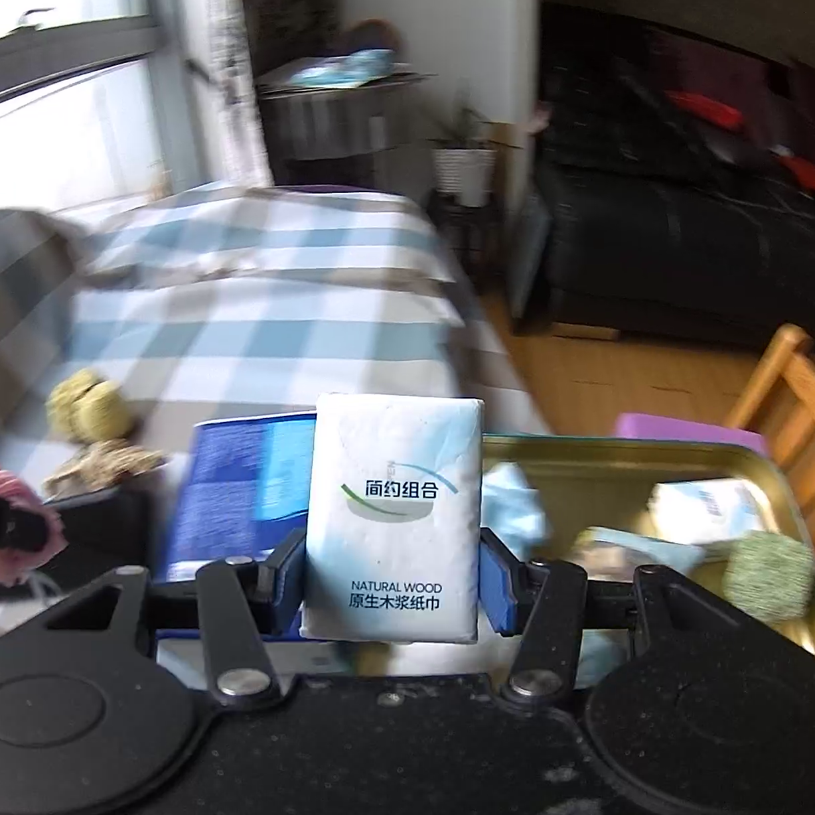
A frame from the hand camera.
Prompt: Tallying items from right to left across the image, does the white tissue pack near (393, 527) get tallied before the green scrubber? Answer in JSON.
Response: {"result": "no"}

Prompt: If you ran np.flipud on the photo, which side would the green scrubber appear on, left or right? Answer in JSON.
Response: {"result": "right"}

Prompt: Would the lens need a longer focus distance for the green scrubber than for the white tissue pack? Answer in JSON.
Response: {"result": "yes"}

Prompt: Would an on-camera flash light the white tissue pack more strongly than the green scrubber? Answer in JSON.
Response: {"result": "yes"}

